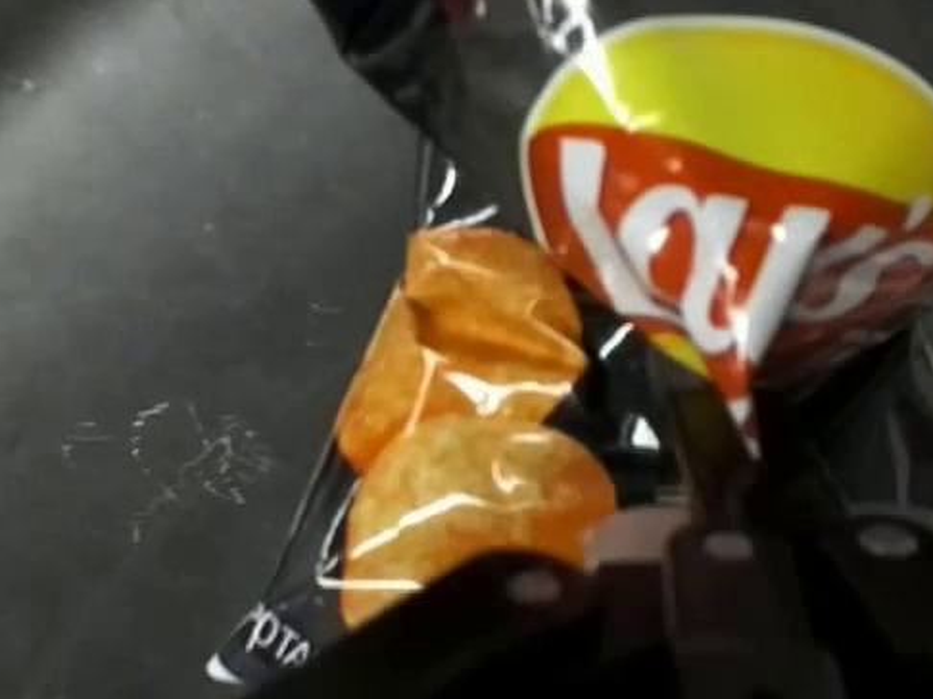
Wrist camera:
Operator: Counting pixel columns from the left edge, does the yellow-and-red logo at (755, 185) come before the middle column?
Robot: no
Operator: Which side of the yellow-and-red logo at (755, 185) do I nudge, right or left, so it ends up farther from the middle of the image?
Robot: left
